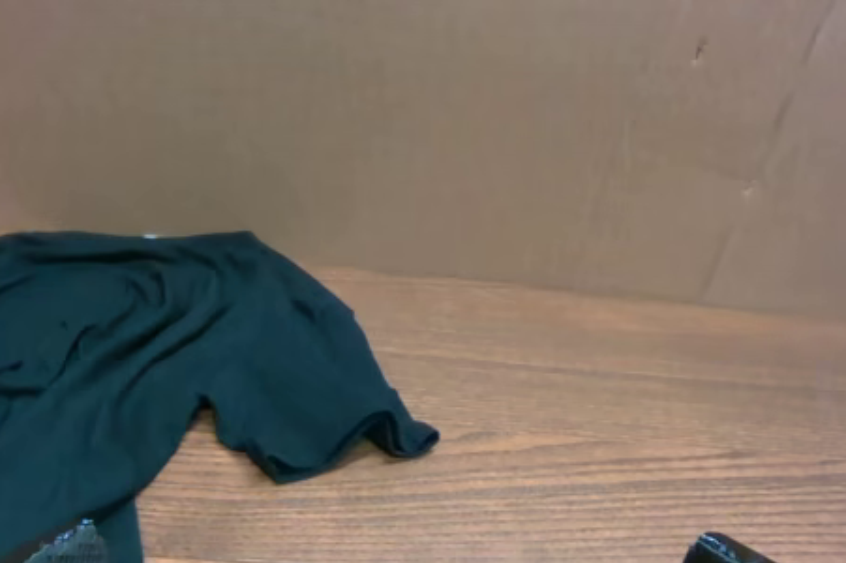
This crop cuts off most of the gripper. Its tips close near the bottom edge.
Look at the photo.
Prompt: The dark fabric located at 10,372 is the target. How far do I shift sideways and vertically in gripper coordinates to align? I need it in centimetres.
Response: Left: 23.7 cm, down: 10.8 cm.

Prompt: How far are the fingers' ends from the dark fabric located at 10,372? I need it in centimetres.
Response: 36.2 cm.

